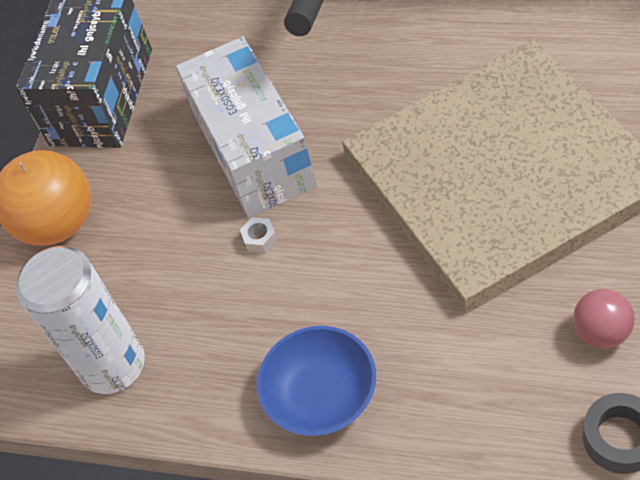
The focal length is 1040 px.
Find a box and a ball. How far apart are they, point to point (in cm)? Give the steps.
Box: pixel (85, 72), depth ~ 88.1 cm
Ball: pixel (603, 318), depth ~ 72.3 cm
Difference across the image ~ 44.4 cm
Depth difference = 88.1 - 72.3 = 15.8 cm
Distance = sqrt(difference across the image**2 + depth difference**2) = sqrt(44.4**2 + 15.8**2) = 47.1 cm
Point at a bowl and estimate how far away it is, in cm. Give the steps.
Position in the image: (316, 380)
Edges: (257, 380), (375, 380)
Span in pixels = 375 - 257 = 118 px
True span ~ 8.6 cm
Distance = focal length * true span / span in pixels = 1040 * 8.6 / 118 = 75.8 cm
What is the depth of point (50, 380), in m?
0.810
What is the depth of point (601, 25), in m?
0.929
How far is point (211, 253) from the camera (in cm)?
85.5
